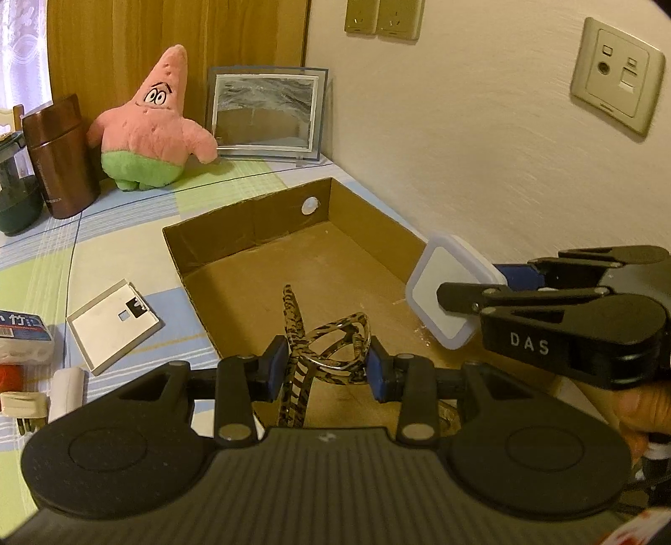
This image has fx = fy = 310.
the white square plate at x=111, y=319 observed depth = 26.1cm.
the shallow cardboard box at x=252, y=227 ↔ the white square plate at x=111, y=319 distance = 18.5cm.
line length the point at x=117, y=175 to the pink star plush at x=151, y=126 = 9.9cm.
